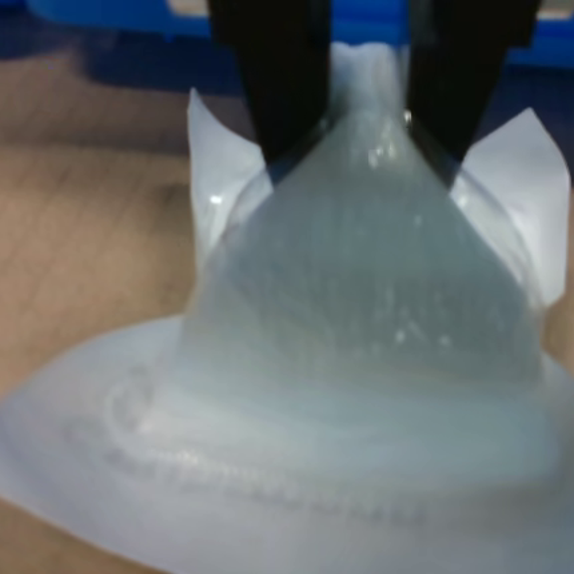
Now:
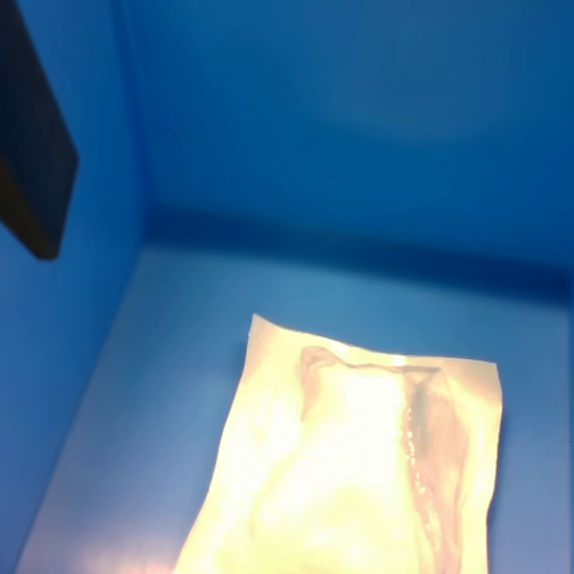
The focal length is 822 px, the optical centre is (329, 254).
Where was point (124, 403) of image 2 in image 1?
out of view
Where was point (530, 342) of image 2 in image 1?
out of view
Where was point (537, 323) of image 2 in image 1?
out of view
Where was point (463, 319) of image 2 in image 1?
out of view
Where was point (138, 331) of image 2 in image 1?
out of view
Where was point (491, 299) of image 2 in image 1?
out of view
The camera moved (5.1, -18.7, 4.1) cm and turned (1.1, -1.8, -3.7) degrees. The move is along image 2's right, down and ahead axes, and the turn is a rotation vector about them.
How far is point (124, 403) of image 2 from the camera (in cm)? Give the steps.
In image 1: out of view, so can't triangulate
Estimated depth ≈ 22.2 cm
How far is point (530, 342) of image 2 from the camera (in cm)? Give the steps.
In image 1: out of view, so can't triangulate
Estimated depth ≈ 24.4 cm
